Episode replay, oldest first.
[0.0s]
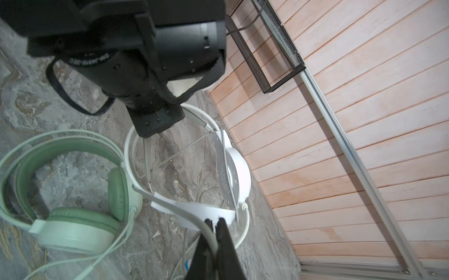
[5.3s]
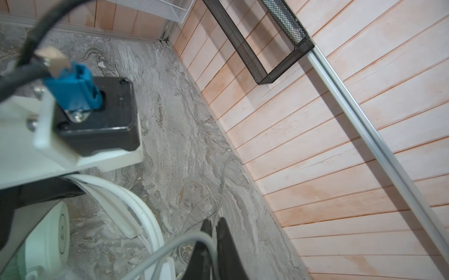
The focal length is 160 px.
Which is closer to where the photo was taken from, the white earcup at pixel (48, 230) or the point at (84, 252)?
white earcup at pixel (48, 230)
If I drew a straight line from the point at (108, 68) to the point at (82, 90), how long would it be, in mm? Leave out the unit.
497
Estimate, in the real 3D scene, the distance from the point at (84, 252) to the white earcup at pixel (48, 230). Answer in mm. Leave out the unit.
113
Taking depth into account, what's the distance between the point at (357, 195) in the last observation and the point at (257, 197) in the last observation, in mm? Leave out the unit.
294
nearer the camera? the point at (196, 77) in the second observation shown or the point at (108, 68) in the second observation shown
point at (108, 68) in the second observation shown
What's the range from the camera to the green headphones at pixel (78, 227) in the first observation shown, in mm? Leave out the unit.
223
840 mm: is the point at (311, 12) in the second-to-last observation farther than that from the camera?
no
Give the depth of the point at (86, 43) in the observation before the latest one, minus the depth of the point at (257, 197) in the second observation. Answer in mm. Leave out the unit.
-485
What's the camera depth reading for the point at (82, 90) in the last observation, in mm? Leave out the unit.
60
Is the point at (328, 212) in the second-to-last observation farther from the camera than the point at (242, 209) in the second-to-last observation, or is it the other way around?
point at (328, 212) in the second-to-last observation
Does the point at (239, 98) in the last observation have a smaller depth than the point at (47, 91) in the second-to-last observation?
no
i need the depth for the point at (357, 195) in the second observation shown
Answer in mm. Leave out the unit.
463
